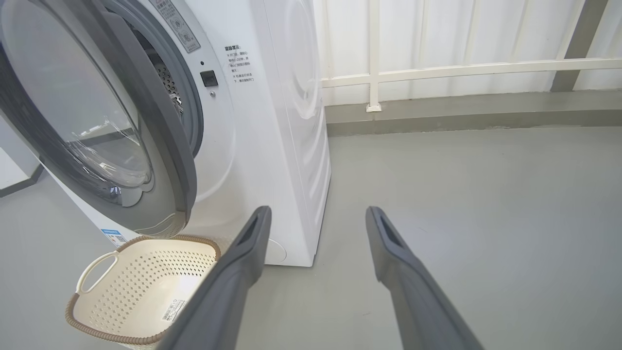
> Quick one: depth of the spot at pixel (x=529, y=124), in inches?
37.7 inches
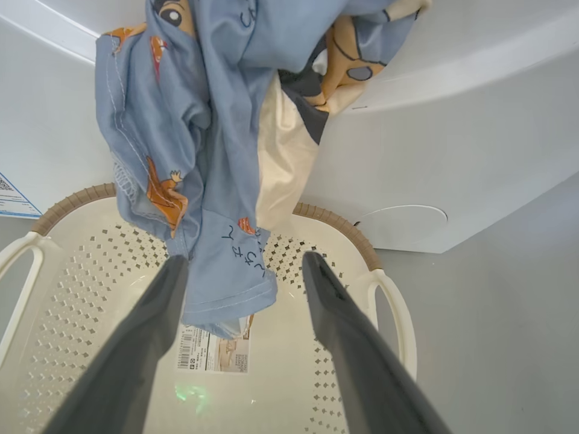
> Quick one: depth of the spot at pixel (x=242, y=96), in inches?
4.9 inches
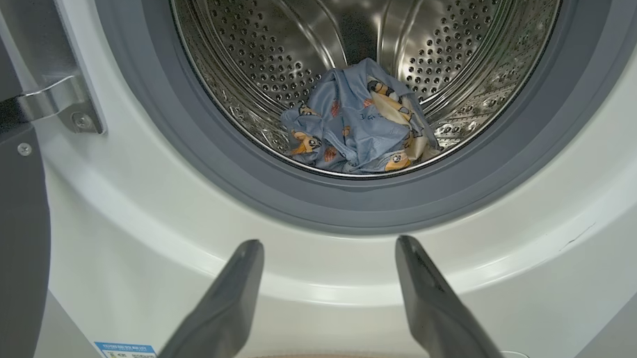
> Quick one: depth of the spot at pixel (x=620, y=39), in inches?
7.4 inches
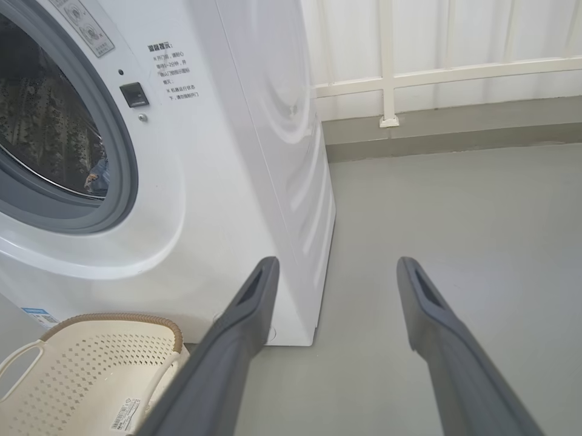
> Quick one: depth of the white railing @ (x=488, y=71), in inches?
35.0 inches
